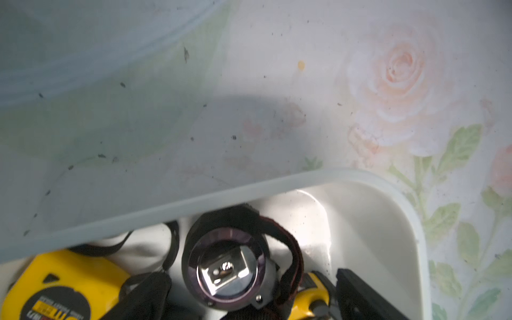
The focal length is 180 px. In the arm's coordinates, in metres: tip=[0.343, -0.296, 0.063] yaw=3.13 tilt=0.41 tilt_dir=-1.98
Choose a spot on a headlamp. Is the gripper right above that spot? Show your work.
Headlamp: at (227, 272)
Spot straight below the gripper: (247, 262)
Gap right in the picture ≈ -0.012 m
Gap up in the picture ≈ -0.005 m
Picture right, in the arm's axes = (cos(yaw), sin(yaw)) = (cos(3.13), sin(3.13)) = (-1.000, 0.012)
Picture up, in the arm's axes = (-sin(yaw), cos(yaw)) = (-0.012, -1.000)
Move = gap right * picture right + gap up * picture up = -0.012 * (-1.000, 0.012) + (-0.005) * (-0.012, -1.000) = (0.012, 0.005) m
New position = tip + move = (0.343, -0.296) + (0.012, 0.005) = (0.355, -0.291) m
Distance to move = sqrt(0.012^2 + 0.005^2) = 0.013 m
Lined up (within 0.02 m)? 0.013 < 0.02, so yes
